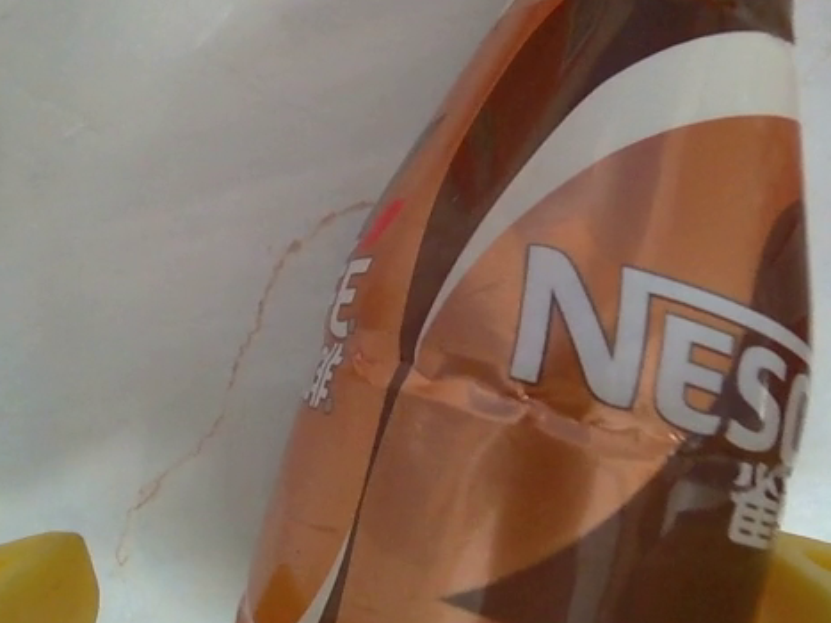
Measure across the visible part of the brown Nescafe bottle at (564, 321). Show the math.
Actual size: about 5.1 cm
Edges: (348, 261), (808, 389)
Size in pixels = sqrt((808 - 348)^2 + (389 - 261)^2) = 477 px
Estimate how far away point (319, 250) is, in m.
0.118
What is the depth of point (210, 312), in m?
0.119
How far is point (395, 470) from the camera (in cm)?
6.9
